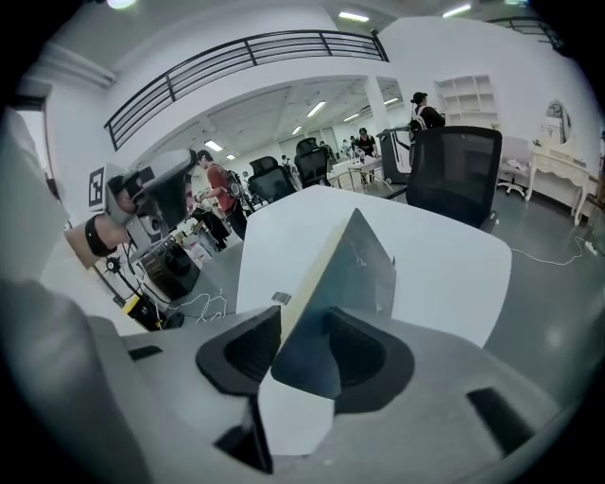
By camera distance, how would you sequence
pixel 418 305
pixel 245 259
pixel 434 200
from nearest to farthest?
pixel 418 305 → pixel 245 259 → pixel 434 200

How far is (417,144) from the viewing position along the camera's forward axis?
60.8cm

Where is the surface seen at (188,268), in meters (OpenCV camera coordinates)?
(-1.897, 0.533, 1.931)

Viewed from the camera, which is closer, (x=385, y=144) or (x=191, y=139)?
(x=385, y=144)

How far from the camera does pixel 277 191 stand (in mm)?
1498

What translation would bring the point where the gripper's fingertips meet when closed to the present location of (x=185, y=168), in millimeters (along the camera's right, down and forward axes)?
(-153, -145, 42)

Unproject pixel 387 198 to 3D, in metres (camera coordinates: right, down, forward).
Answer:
(0.490, -0.222, 0.751)

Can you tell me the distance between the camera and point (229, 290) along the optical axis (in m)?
1.545

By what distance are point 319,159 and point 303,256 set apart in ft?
4.966

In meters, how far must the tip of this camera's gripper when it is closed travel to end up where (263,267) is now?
0.338

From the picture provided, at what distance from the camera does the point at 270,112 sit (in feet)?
10.154

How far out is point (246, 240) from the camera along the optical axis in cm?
65.5

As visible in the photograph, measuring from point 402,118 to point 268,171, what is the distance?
20.536 feet

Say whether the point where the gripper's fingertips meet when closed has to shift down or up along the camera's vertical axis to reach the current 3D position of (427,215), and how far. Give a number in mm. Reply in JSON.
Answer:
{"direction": "up", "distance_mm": 117}

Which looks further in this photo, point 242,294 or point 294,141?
point 294,141

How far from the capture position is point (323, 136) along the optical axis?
18.663 ft

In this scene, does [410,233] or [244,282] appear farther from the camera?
[244,282]

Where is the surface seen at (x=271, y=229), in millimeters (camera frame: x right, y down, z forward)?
(-151, -35, 656)

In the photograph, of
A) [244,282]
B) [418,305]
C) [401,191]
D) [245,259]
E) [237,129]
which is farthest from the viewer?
[237,129]

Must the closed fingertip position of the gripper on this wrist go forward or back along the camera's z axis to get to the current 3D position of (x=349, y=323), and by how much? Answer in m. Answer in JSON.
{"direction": "back", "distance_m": 0.031}

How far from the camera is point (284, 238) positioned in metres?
0.531

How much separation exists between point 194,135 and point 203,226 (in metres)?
2.248

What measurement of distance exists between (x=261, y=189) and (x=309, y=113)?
4.137 meters

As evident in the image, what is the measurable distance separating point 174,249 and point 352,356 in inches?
106.33

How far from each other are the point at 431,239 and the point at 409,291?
0.160 metres

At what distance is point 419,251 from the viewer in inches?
10.14

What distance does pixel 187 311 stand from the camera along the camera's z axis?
4.579 ft
